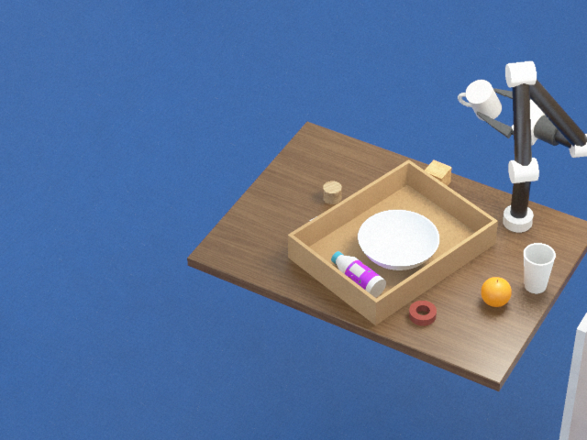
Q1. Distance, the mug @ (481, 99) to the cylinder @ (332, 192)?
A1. 1.5 feet

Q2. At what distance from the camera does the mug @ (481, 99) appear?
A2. 13.5 feet

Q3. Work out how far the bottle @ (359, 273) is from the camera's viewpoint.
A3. 12.5 feet

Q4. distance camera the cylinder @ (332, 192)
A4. 13.2 feet

